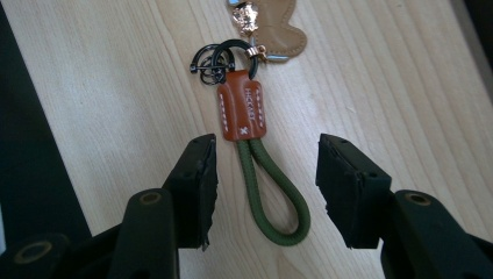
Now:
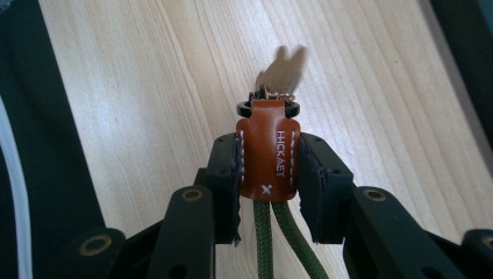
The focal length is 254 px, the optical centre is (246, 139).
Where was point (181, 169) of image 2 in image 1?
[162, 136]
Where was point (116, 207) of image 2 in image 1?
[91, 183]
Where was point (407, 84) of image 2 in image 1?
[411, 30]
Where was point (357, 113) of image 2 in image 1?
[357, 65]
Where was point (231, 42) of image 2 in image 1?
out of view
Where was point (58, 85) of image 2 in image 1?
[12, 47]
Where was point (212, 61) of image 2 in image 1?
[191, 12]
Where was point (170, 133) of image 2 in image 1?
[147, 96]
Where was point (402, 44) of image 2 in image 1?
out of view
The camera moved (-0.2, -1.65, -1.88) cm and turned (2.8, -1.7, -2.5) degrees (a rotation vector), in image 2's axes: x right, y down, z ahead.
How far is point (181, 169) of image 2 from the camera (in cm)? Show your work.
Same point in image 1: (162, 136)
Lens distortion: small
With the camera's turn undone = (162, 136) rotated by (-2.8, 1.7, 2.5) degrees = (170, 145)
Parallax in y = 145 - 169 = -24 px
Pixels from centre = 145 - 139 = 6 px
Depth = (focal length · move down - pixels from centre · move ahead) / parallax = (254 · (-1.65) - 6 · (-1.88)) / (-24) = (-419.1 - (-11.28)) / (-24) = -407.82 / (-24) = 17.0 cm
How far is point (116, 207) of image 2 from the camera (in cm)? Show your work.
Same point in image 1: (91, 183)
Lens distortion: small
With the camera's turn undone = (91, 183) rotated by (-2.8, 1.7, 2.5) degrees = (98, 188)
Parallax in y = 188 - 207 = -19 px
Pixels from centre = 188 - 139 = 49 px
Depth = (focal length · move down - pixels from centre · move ahead) / parallax = (254 · (-1.65) - 49 · (-1.88)) / (-19) = (-419.1 - (-92.12)) / (-19) = -326.98 / (-19) = 17.2 cm
